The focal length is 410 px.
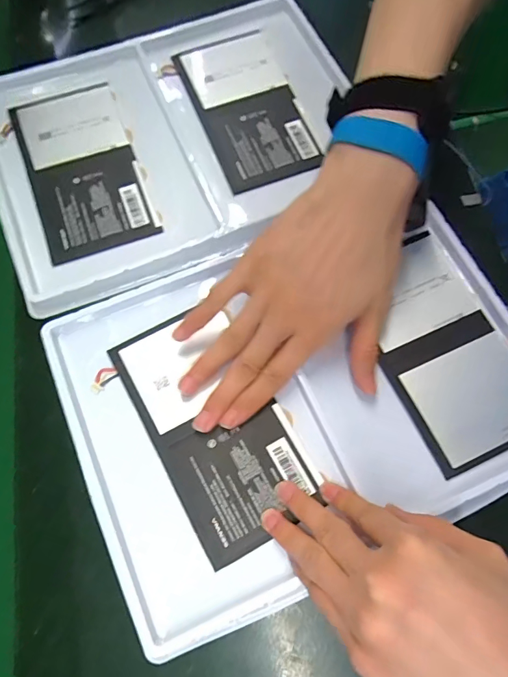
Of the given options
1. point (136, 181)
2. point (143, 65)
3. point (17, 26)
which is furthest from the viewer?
point (17, 26)

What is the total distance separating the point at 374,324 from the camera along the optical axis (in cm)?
27.6

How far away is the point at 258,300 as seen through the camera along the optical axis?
0.890ft

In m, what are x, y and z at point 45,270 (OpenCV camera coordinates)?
(-0.160, -0.050, 0.332)

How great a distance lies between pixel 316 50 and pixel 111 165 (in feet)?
0.707

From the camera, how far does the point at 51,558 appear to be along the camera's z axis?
254mm

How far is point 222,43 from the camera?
42.0cm

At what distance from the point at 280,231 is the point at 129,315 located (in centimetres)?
13.8

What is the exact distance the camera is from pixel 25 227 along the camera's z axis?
348 mm

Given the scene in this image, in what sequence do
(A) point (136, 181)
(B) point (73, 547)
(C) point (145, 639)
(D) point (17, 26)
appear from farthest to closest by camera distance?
1. (D) point (17, 26)
2. (A) point (136, 181)
3. (B) point (73, 547)
4. (C) point (145, 639)

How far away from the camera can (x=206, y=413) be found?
275mm

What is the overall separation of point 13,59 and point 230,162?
0.894ft

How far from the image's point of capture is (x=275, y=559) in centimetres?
25.2

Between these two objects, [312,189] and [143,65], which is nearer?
[312,189]

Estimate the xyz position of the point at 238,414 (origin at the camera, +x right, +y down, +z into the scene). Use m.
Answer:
(-0.010, 0.053, 0.276)

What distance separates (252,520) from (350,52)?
70.4 centimetres

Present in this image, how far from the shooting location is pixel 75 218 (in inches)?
13.86

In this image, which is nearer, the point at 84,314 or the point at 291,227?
the point at 291,227

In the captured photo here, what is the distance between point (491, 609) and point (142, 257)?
313mm

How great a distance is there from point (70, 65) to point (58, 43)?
0.257 ft

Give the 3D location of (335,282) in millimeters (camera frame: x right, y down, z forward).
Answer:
(51, -33, 258)

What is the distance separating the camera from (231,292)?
0.917 feet

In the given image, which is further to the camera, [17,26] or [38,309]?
[17,26]
